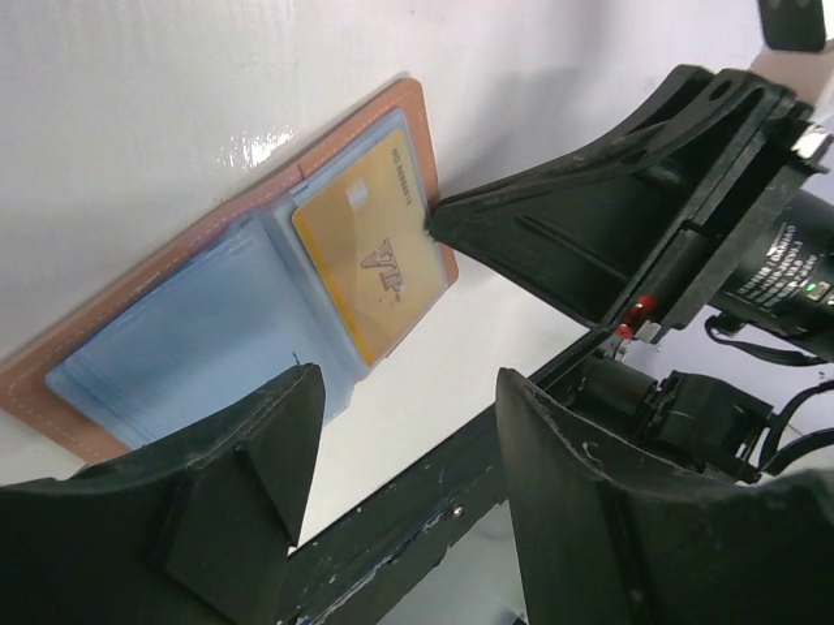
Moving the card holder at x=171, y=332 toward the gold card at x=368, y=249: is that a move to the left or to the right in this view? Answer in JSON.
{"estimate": "right"}

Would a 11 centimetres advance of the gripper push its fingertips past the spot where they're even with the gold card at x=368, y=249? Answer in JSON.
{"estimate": true}

